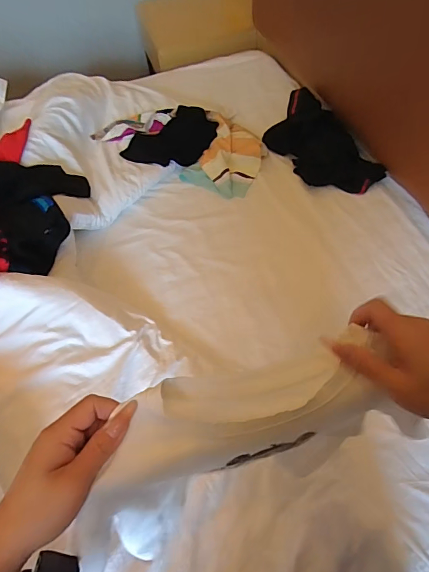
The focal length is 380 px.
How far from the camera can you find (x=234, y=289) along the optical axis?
96.8cm

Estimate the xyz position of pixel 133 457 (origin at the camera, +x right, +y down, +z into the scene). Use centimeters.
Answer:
(-6.2, 13.3, 29.7)

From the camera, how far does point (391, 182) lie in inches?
42.30

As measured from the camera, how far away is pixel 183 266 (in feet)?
3.402

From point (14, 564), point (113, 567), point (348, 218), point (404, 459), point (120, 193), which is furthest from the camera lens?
point (120, 193)

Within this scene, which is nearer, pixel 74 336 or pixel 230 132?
pixel 74 336

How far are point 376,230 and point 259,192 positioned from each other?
35.0 cm

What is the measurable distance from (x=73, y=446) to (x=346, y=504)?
0.544 meters

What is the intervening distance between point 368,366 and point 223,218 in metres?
0.851

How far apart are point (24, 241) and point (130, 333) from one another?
13.52 inches

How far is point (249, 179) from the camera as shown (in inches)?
46.01

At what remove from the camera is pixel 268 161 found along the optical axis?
1.191m

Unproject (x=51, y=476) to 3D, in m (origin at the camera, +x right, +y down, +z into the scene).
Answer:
(-0.113, 0.132, 0.267)

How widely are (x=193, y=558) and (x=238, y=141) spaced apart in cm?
108.8

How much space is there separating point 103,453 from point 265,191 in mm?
974

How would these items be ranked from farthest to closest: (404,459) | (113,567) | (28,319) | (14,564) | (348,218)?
1. (348,218)
2. (28,319)
3. (404,459)
4. (113,567)
5. (14,564)

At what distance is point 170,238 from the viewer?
109.4 centimetres

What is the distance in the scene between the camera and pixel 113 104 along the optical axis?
4.560ft

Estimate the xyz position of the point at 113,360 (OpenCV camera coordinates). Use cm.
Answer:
(-21.1, 15.5, 80.2)

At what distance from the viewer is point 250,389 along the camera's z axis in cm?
32.2

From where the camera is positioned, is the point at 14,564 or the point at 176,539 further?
the point at 176,539

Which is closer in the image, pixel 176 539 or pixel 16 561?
pixel 16 561

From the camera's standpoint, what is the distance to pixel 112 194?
113.9 centimetres
